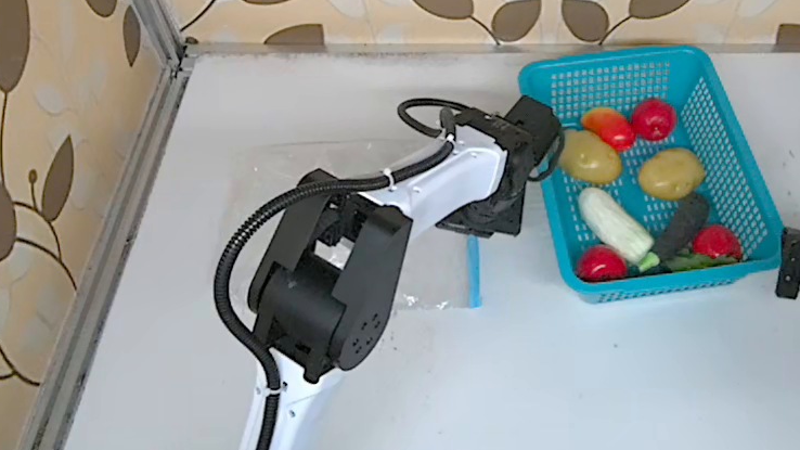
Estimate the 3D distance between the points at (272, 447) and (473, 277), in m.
0.391
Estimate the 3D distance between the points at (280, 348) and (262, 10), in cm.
71.6
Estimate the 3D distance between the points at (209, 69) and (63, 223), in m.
0.341
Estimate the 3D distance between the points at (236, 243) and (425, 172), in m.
0.181
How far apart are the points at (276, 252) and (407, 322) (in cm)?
38.5
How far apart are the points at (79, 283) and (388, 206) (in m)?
0.642
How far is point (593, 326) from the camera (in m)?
0.930
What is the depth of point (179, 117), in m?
1.158
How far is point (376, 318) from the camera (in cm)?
59.8
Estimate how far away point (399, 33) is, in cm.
123.4
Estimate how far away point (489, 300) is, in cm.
95.7
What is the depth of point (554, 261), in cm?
88.7
